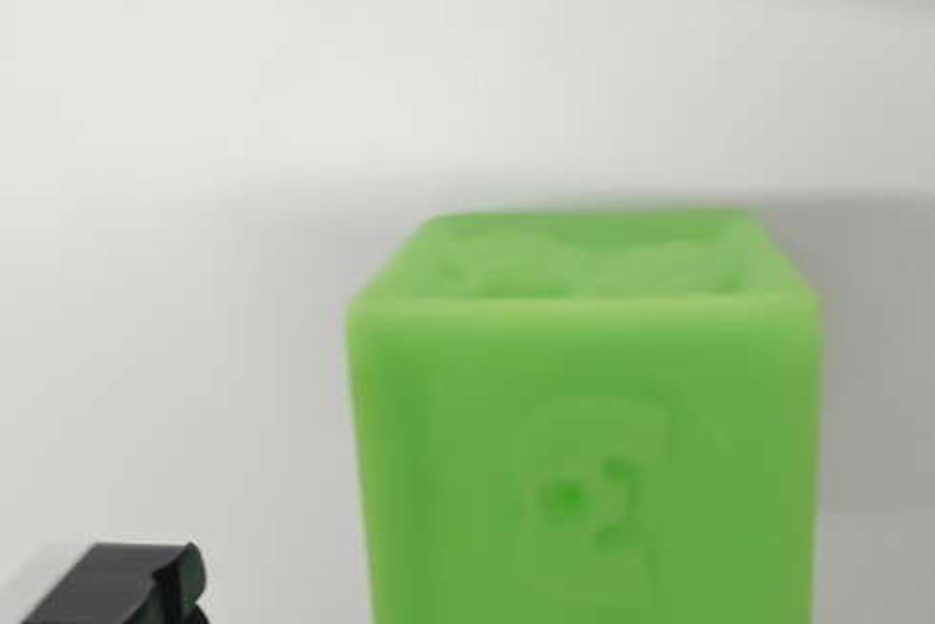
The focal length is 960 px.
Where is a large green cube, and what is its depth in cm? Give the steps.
Pixel: (588, 386)
Edge pixels: (360, 463), (816, 460)
Size in the image = √((816 − 360)² + (463 − 460)²) = 456 px
Actual size ≈ 5.5 cm
Distance from the camera = focal length × actual size / size in the image = 960 × 5.5 / 456 = 11.6 cm
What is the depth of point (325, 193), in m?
0.157
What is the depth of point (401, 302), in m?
0.113
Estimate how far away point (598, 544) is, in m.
0.119
